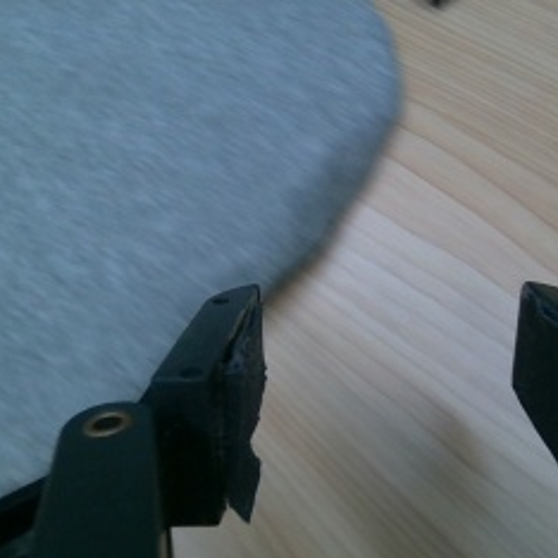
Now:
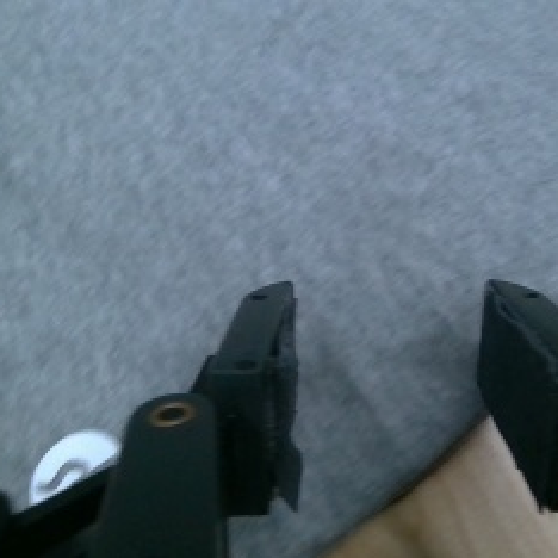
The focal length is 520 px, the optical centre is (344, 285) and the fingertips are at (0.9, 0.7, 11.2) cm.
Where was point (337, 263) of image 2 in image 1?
[87, 264]
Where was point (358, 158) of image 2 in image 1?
[119, 177]
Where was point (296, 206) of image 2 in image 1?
[60, 220]
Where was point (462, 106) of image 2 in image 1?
[211, 128]
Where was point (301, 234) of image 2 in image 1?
[59, 244]
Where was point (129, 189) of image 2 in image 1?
out of view
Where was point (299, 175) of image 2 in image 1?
[68, 195]
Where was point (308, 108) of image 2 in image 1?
[85, 142]
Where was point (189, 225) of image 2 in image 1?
out of view
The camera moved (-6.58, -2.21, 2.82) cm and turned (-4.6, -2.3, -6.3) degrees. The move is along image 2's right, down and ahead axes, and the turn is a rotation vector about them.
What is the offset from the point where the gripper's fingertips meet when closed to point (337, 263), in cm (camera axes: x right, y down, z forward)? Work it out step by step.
In image 1: (87, 264)
Lens distortion: small
Corrected for the turn = (87, 264) rotated by (4.6, 2.3, 6.3) degrees = (116, 196)
Parallax in x = 116 - 337 = -221 px
Pixels from centre = 116 - 344 = -228 px
Depth = (focal length * move right - pixels from centre * move ahead) / parallax = (520 * (-6.58) - (-228) * 2.82) / (-221) = (-3421.6 - (-642.96)) / (-221) = -2778.64 / (-221) = 12.6 cm
Right of the camera = (x - centre x) * depth / focal length = (337 - 344) * 12.6 / 520 = -0.2 cm
Down from the camera = (y - centre y) * depth / focal length = (263 - 285) * 12.6 / 520 = -0.5 cm
Offset = (right, down, depth) - fingertips = (-0.2, -0.5, 12.6) - (0.9, 0.7, 11.2) = (-1.1, -1.2, 1.4) cm
Between the fingers? no
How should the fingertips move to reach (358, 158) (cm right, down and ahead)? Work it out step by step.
In image 1: (119, 177)
Lens distortion: small
Corrected for the turn = (119, 177) rotated by (4.6, 2.3, 6.3) degrees = (154, 112)
Parallax in x = 154 - 358 = -204 px
Pixels from centre = 154 - 344 = -190 px
Depth = (focal length * move right - pixels from centre * move ahead) / parallax = (520 * (-6.58) - (-190) * 2.82) / (-204) = (-3421.6 - (-535.8)) / (-204) = -2885.8 / (-204) = 14.1 cm
Right of the camera = (x - centre x) * depth / focal length = (358 - 344) * 14.1 / 520 = 0.4 cm
Down from the camera = (y - centre y) * depth / focal length = (158 - 285) * 14.1 / 520 = -3.4 cm
Offset = (right, down, depth) - fingertips = (0.4, -3.4, 14.1) - (0.9, 0.7, 11.2) = (-0.5, -4.1, 2.9) cm
Between the fingers? no
